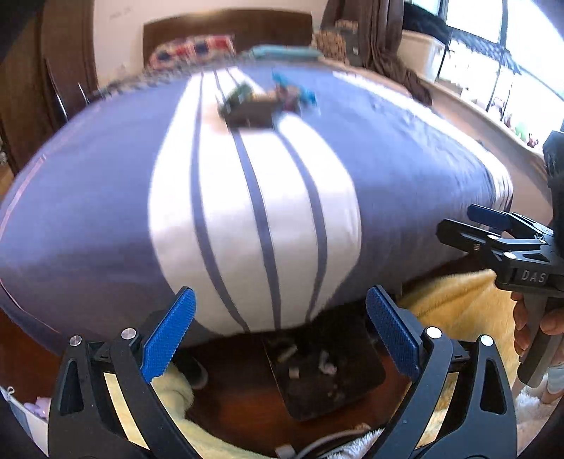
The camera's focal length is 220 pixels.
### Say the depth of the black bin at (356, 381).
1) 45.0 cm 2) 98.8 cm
1)

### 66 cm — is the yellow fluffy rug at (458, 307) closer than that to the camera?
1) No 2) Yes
2)

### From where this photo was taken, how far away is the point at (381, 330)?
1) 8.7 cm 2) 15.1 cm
1)

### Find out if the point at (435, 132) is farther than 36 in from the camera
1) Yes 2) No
2)

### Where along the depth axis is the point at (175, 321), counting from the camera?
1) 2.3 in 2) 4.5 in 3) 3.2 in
3)

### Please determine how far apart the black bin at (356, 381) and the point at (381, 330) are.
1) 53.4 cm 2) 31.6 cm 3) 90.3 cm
1)

